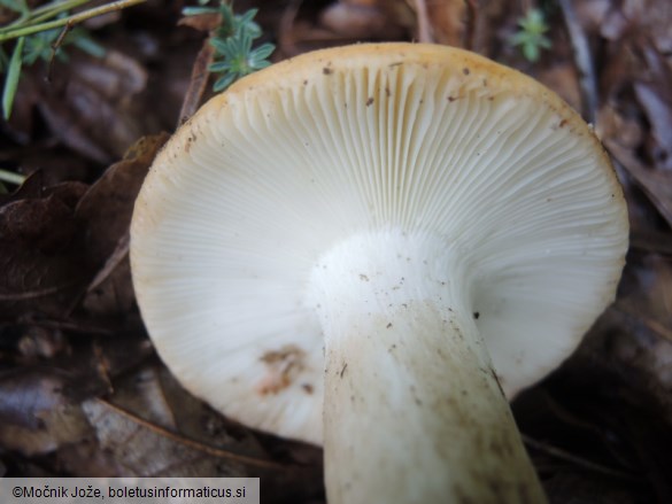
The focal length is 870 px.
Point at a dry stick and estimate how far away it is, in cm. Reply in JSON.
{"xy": [198, 444], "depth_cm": 16.9}
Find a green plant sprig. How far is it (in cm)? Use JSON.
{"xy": [532, 35], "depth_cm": 20.0}
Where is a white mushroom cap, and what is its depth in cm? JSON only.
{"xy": [355, 185], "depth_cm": 13.9}
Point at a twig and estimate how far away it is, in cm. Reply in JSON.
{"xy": [576, 459], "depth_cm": 17.0}
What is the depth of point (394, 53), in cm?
12.2
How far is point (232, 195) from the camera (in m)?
0.140
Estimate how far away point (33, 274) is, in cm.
16.3
